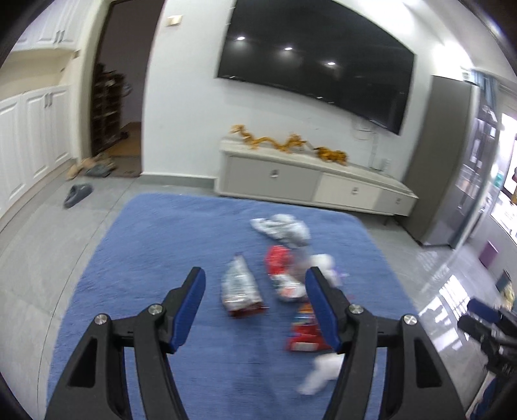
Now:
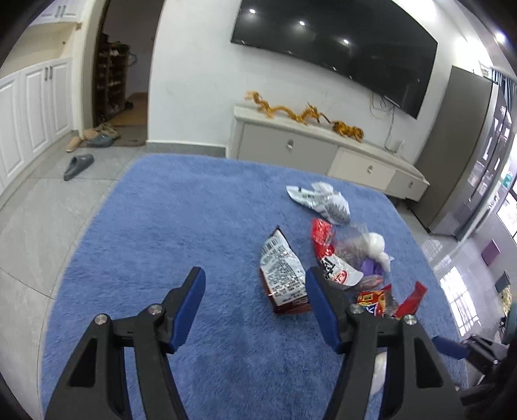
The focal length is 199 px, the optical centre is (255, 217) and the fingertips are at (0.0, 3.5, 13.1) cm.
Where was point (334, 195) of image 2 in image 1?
[294, 223]
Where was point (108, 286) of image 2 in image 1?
[109, 295]
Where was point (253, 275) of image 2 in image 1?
[220, 289]
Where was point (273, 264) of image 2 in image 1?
[234, 281]
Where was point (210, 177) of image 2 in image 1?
[191, 213]
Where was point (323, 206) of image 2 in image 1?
[282, 234]
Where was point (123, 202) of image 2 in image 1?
[120, 234]
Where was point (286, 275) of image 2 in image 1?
[243, 290]
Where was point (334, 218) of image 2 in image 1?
[294, 243]
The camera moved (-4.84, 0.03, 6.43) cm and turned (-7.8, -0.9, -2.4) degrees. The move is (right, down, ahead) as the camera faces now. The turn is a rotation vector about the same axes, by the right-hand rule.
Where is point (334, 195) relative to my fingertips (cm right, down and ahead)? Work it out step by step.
In image 1: (294, 223)
Lens distortion: too large to triangulate
Depth by eye ≈ 29.2 cm
Right of the camera ≈ 12.3 cm
Down from the camera ≈ -3.4 cm
From the fingertips = (right, down, depth) − fingertips = (12.3, -3.4, 29.2) − (0.0, 3.5, 13.1) = (12.3, -6.9, 16.1) cm
Between the fingers? no
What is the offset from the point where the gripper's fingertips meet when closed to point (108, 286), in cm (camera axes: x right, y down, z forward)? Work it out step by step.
In image 1: (109, 295)
Lens distortion: too large to triangulate
Depth by eye ≈ 15.1 cm
Right of the camera ≈ -14.9 cm
Down from the camera ≈ 6.9 cm
From the fingertips = (right, down, depth) − fingertips = (-14.9, 6.9, 15.1) − (0.0, 3.5, 13.1) = (-14.9, 3.4, 2.0) cm
Between the fingers? no
